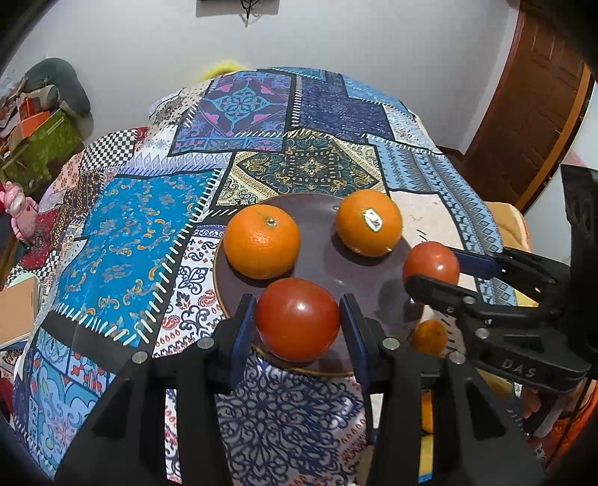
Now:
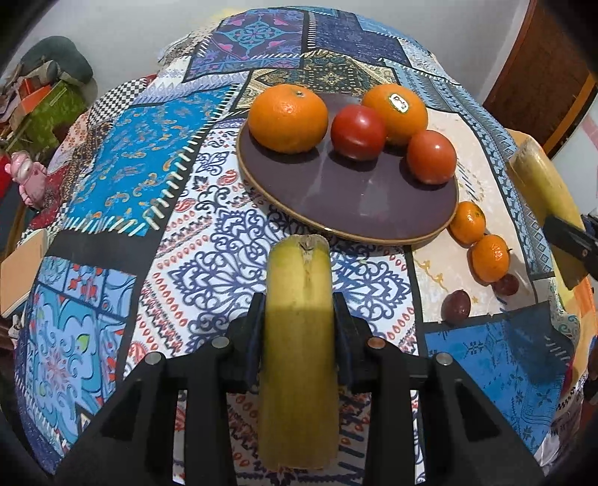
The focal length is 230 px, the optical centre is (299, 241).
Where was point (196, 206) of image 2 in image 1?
[181, 325]
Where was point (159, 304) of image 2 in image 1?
hidden
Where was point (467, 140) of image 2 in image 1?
[443, 228]
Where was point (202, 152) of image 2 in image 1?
[183, 265]
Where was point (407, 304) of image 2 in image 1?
[360, 417]
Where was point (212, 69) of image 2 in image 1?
[197, 146]
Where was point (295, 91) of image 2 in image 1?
[267, 218]
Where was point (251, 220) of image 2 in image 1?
hidden
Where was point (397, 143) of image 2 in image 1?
[369, 256]
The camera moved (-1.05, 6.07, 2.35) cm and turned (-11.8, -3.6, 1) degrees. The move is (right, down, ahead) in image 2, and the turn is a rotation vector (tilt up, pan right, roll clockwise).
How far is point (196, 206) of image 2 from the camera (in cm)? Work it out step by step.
Same point in image 1: (181, 325)
Lens distortion: too large to triangulate
Depth ~ 15.3 cm
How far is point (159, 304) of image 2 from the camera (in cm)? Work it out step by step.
Same point in image 1: hidden, so can't triangulate
Depth ~ 11.0 cm
